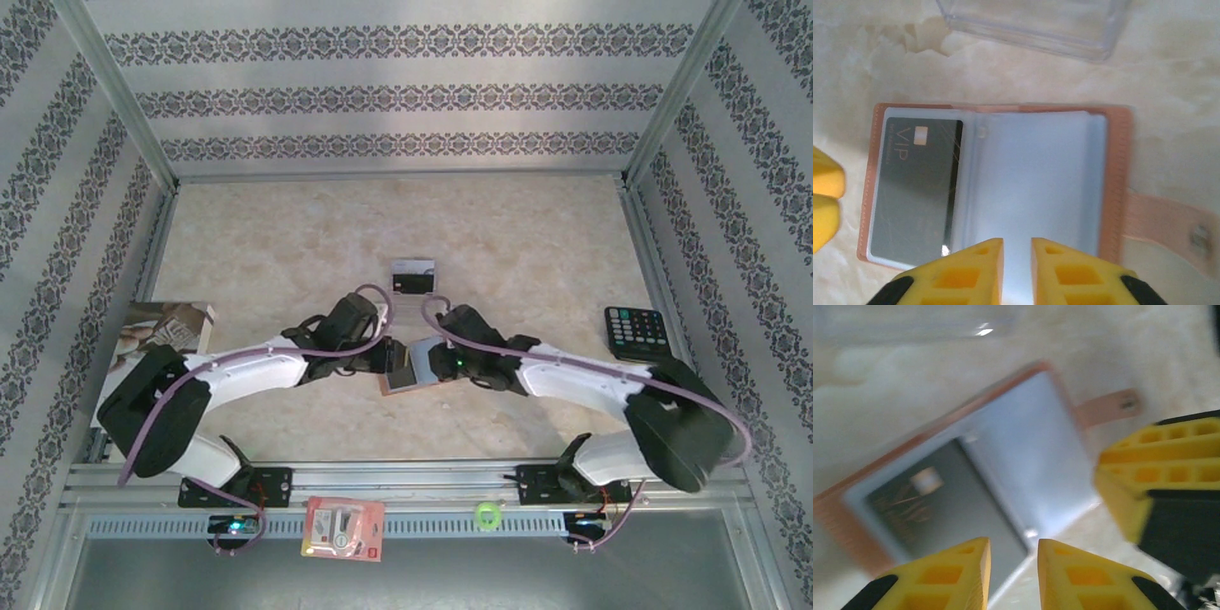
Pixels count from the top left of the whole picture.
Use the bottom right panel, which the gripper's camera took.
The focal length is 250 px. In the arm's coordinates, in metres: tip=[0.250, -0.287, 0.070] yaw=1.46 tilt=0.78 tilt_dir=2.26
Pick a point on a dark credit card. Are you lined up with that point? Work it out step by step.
Dark credit card: pixel (934, 509)
Spot straight below the gripper: (963, 528)
Gap right in the image ≈ -0.015 m
Gap up in the image ≈ 0.011 m
Image right, in the arm's axes = (cos(yaw), sin(yaw)) = (cos(1.46), sin(1.46)) = (0.111, 0.994)
Image up, in the arm's axes = (-sin(yaw), cos(yaw)) = (-0.994, 0.111)
Move = gap right * image right + gap up * image up = -0.015 * (0.111, 0.994) + 0.011 * (-0.994, 0.111) = (-0.013, -0.014) m
New position = tip + move = (0.250, -0.287) + (-0.013, -0.014) = (0.237, -0.301) m
Length of the move = sqrt((-0.013)^2 + (-0.014)^2) = 0.019 m
Lined up (within 0.02 m)? 0.019 < 0.02, so yes
